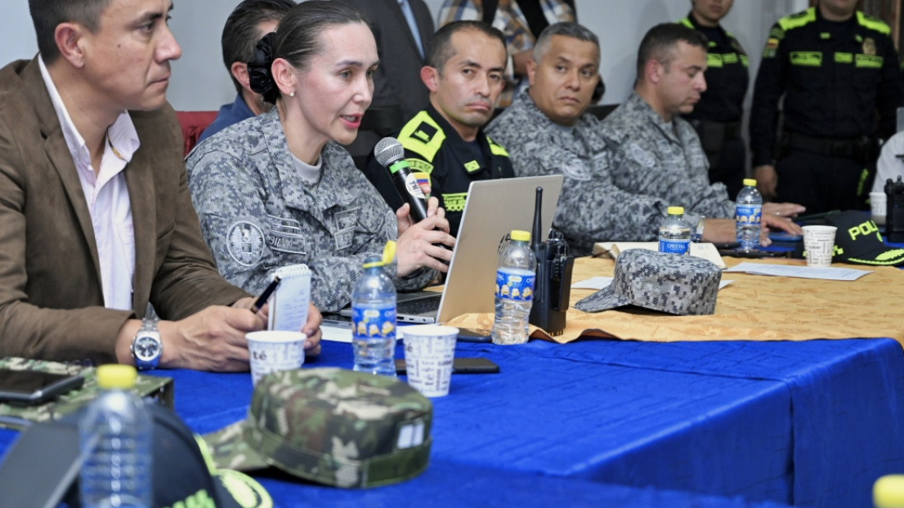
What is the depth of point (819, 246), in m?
2.969
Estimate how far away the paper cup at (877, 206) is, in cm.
387.3
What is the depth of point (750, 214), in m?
3.301
